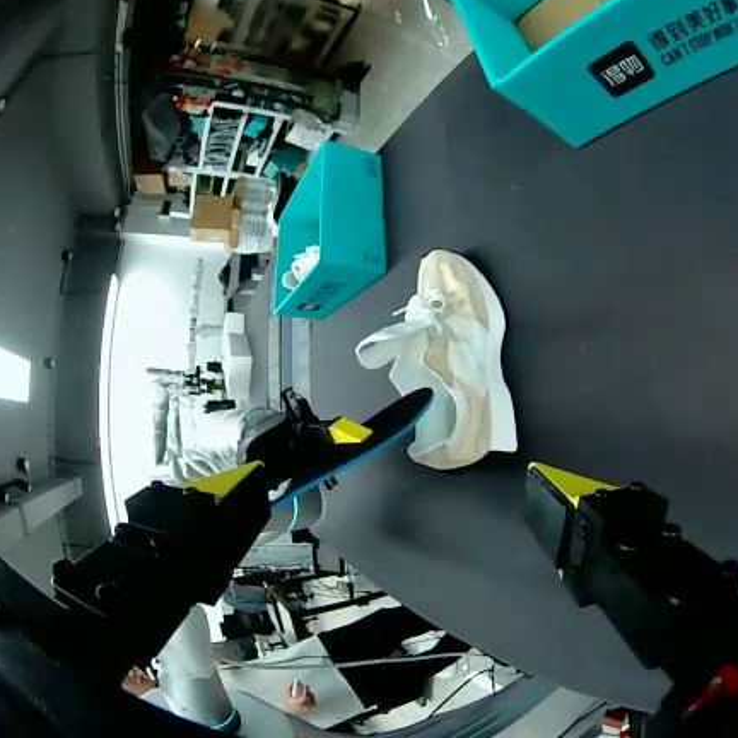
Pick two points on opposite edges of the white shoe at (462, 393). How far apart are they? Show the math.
Real span ~ 20.5 cm
Opposite edges: (411, 298), (493, 450)
Apparent span = sqrt((493 - 411)**2 + (450 - 298)**2) = 173 px
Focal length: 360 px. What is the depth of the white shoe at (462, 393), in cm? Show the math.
Distance = focal length * real span / apparent span = 360 * 20.5 / 173 = 42.7 cm
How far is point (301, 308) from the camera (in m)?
0.868
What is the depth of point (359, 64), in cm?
295.0
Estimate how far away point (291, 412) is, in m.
0.401
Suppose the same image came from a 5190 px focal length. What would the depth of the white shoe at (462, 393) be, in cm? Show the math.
Distance = focal length * real span / apparent span = 5190 * 20.5 / 173 = 615.0 cm
